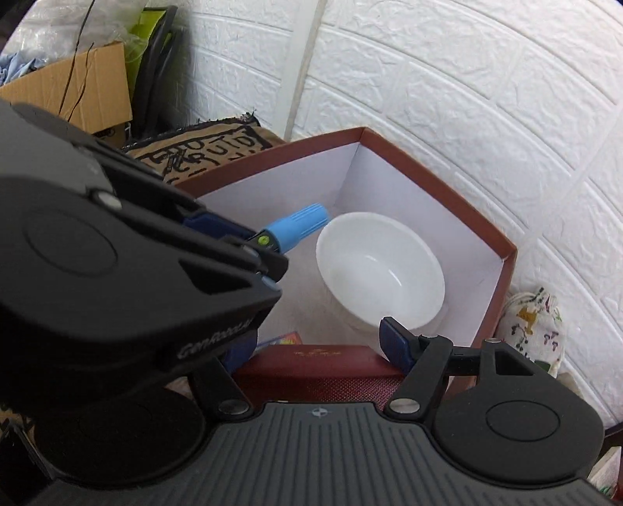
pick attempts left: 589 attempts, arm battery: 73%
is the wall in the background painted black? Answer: no, it's white
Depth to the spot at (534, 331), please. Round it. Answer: 0.21 m
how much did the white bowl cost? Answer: can't tell from the photo
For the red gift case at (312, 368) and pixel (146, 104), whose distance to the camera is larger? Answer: pixel (146, 104)
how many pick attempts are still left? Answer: there are 589 attempts left.
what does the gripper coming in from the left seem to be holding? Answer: it seems to be holding a pen-like object with a bright blue end.
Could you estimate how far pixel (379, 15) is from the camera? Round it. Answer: 0.23 m
